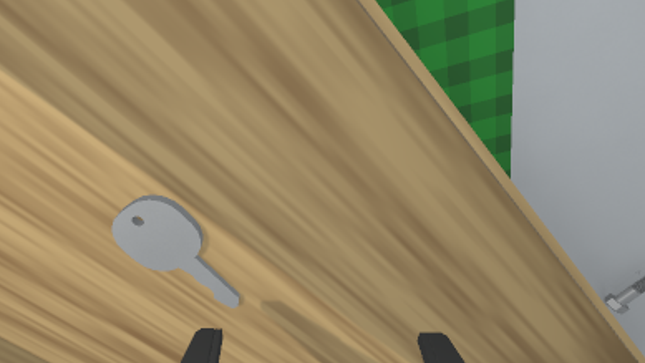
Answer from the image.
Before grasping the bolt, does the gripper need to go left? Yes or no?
no

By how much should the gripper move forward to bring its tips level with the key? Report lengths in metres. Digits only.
0.023

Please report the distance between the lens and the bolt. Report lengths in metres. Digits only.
0.135

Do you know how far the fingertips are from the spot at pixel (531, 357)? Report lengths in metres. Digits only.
0.101

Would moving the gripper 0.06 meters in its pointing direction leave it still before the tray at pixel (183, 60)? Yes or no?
no

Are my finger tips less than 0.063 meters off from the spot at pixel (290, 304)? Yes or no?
yes

